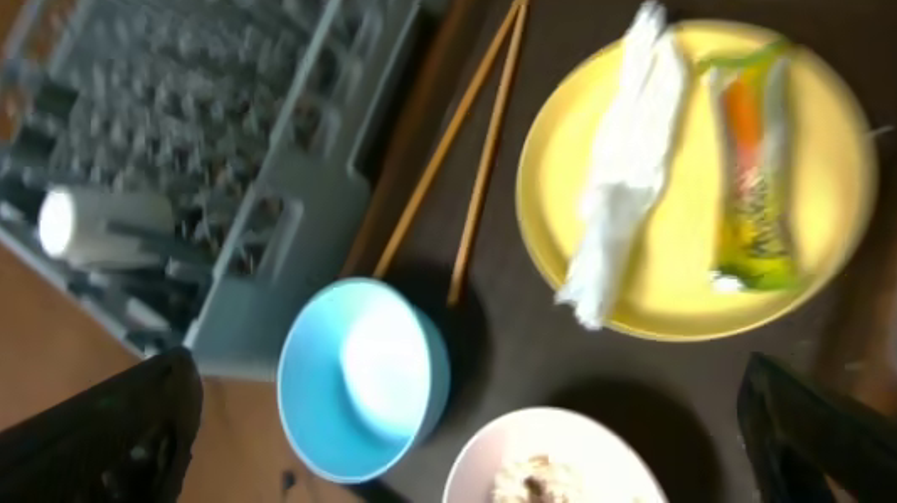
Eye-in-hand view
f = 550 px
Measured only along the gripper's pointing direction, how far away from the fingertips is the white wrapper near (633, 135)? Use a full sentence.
Along the gripper's pointing direction, the white wrapper near (633, 135) lies ahead of the fingertips by 24.4 cm.
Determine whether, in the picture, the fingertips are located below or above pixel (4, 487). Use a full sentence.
In the picture, the fingertips are above pixel (4, 487).
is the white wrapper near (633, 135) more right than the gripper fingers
yes
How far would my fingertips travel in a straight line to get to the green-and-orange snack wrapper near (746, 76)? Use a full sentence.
Measured at the fingertips, my distance to the green-and-orange snack wrapper near (746, 76) is 27.7 cm.
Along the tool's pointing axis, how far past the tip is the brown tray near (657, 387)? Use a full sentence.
The along-axis distance from the fingertips to the brown tray near (657, 387) works out to 15.7 cm.
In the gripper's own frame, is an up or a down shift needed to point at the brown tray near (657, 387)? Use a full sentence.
To aim directly at the brown tray near (657, 387), the end effector must shift, in its own frame, down.
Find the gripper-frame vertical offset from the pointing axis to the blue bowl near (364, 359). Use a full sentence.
The up/down offset of the blue bowl near (364, 359) from the tool axis, in the gripper's own frame, is 19.3 cm down.
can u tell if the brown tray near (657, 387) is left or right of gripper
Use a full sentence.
To reach the brown tray near (657, 387), the hand has to go right.
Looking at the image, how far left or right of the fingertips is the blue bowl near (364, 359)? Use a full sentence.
The arm's lateral step to align the jaws with the blue bowl near (364, 359) is 7.1 cm left.
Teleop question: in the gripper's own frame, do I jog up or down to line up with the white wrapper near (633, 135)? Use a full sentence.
To aim directly at the white wrapper near (633, 135), the end effector must shift, in its own frame, down.
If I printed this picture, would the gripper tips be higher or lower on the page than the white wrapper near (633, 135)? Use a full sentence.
The gripper tips are lower in the picture.
